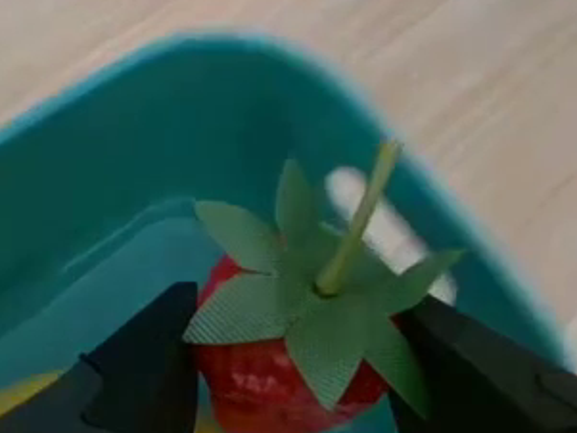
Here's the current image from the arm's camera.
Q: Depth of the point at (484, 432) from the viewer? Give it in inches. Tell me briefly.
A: The depth of the point at (484, 432) is 2.8 inches.
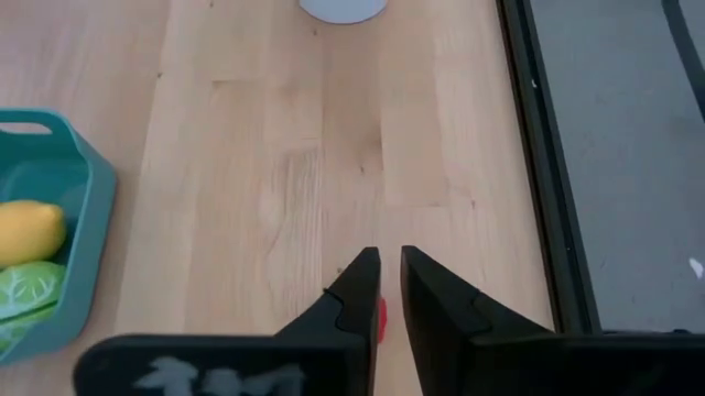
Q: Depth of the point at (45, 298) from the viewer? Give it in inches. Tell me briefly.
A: The depth of the point at (45, 298) is 8.1 inches.
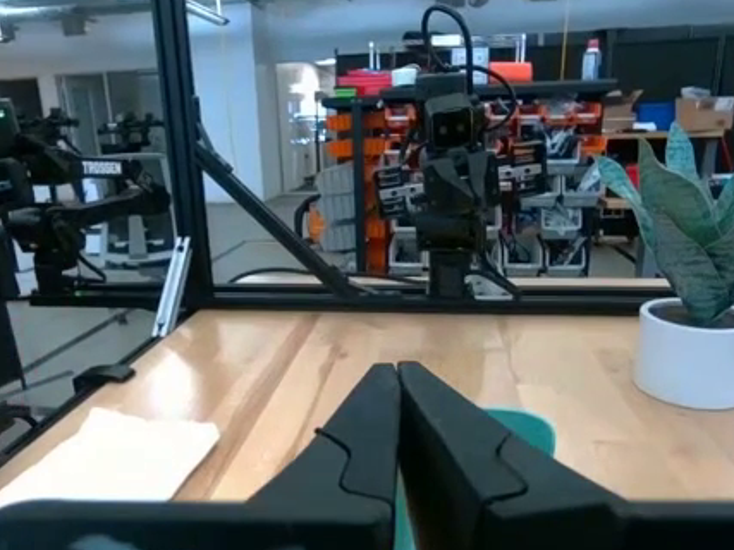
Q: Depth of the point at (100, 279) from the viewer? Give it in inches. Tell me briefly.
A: The depth of the point at (100, 279) is 34.8 inches.
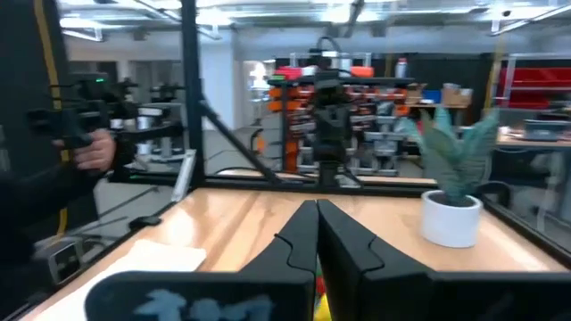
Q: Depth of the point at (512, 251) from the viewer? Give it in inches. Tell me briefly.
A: The depth of the point at (512, 251) is 19.0 inches.
